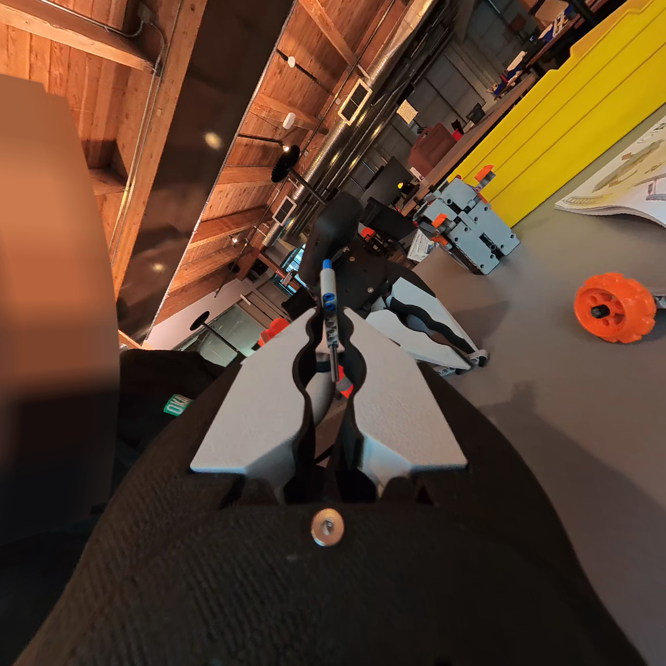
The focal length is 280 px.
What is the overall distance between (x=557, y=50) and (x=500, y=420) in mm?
5203

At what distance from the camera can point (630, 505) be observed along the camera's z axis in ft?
0.363

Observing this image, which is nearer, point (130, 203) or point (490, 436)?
point (490, 436)

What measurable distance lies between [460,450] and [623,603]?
9.8 cm

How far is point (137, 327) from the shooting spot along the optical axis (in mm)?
4535

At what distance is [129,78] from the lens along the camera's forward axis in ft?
8.627

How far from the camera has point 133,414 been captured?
1.076ft

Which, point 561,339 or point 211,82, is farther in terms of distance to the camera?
point 211,82

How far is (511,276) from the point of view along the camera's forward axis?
0.307 meters

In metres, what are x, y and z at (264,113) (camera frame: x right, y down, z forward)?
(-0.993, -3.159, 4.030)

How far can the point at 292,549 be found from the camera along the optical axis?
0.047 metres

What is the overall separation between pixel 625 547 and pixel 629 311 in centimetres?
10.8

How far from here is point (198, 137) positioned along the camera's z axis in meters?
2.776

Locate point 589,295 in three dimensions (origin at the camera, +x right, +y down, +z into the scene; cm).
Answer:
(15.1, -2.2, 16.5)

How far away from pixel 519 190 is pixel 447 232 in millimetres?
128

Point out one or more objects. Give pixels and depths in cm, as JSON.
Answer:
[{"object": "orange wheel", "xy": [614, 312], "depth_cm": 15.4}, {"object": "yellow bin", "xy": [562, 108], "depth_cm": 32.2}]

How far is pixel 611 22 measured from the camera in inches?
13.67

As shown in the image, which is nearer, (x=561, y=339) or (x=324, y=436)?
(x=561, y=339)
